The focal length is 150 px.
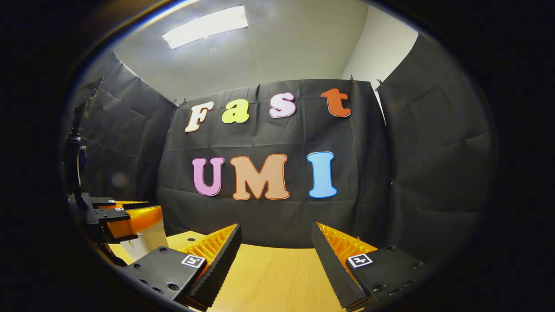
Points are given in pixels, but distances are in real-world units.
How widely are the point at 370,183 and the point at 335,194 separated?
22.7 centimetres

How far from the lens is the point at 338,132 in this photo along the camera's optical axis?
845mm

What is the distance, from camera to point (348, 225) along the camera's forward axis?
2.225 ft

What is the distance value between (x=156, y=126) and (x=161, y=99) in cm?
37.0

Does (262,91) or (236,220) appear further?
(262,91)

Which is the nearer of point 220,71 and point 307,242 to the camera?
point 307,242

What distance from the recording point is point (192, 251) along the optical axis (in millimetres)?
73

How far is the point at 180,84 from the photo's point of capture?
216.7 centimetres

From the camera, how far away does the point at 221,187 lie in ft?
2.961

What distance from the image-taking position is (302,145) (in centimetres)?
87.6

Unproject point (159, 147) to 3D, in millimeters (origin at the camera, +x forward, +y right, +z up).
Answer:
(1133, -1167, 142)

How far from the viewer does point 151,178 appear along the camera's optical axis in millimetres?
986

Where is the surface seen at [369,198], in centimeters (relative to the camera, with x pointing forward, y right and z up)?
(69.0, 52.9, -25.6)

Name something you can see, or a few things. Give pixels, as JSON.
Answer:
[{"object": "bin", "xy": [149, 240]}, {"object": "dark stand", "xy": [75, 161]}]

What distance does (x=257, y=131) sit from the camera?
0.989 m

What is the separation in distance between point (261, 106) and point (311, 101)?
0.359 metres

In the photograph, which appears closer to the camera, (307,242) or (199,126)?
(307,242)

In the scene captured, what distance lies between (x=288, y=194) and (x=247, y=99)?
2.934ft
